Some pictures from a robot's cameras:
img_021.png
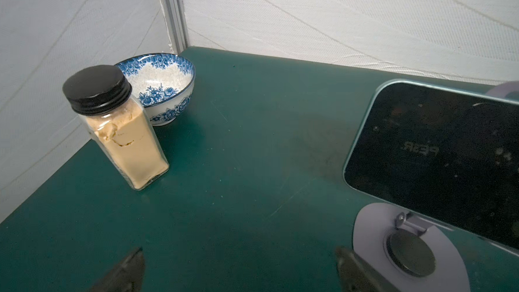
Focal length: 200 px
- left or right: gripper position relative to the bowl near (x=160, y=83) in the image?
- right
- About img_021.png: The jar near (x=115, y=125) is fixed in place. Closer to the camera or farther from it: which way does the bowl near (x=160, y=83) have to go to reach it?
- closer
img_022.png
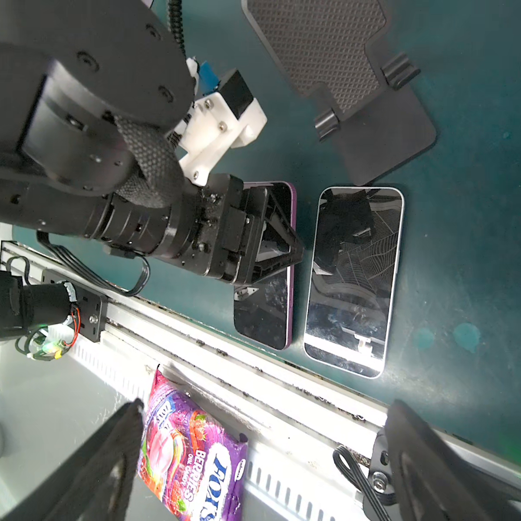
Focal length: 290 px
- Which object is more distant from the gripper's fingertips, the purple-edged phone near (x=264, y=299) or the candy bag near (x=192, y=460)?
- the candy bag
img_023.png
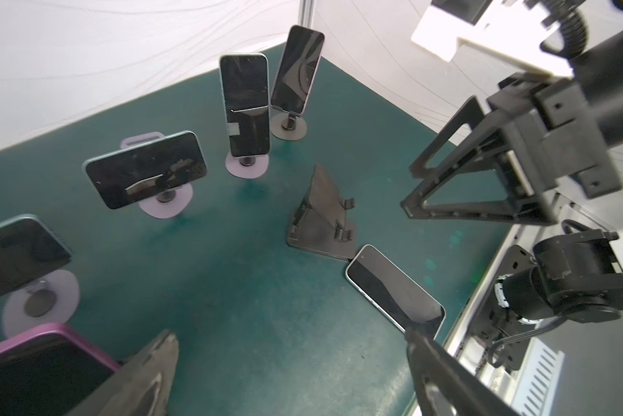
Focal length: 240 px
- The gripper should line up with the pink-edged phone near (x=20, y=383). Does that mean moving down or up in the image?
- down
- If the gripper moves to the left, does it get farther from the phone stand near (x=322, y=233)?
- yes
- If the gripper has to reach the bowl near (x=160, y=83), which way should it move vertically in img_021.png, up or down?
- up
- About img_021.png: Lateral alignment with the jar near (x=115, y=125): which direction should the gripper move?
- left
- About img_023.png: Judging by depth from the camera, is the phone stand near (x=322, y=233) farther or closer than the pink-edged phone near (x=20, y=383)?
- farther
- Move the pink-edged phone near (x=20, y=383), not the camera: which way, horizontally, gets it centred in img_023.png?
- right
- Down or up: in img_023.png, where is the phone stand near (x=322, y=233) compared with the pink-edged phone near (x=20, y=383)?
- up
